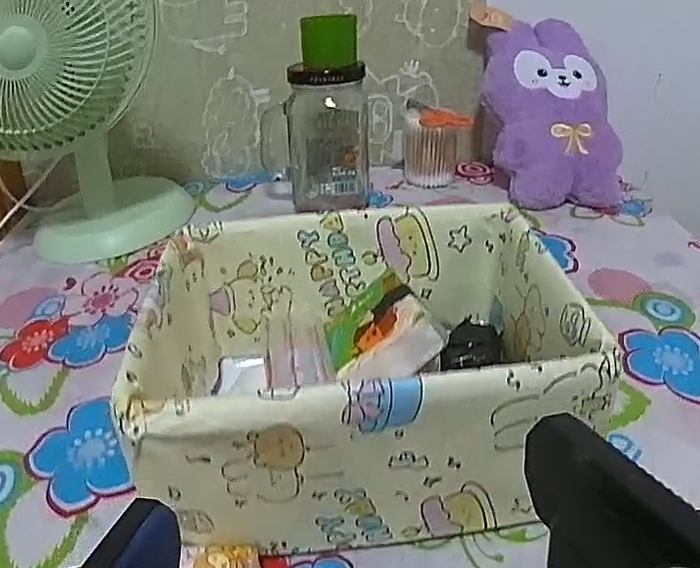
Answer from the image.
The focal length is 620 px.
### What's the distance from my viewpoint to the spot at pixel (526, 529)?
264 mm.

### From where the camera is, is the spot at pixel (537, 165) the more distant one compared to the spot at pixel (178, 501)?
Yes.

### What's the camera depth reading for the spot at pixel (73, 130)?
466 mm.

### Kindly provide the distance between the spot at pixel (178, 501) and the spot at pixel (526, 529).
159 mm.

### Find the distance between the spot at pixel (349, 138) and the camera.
549 mm.

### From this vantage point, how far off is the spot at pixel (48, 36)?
400 mm.

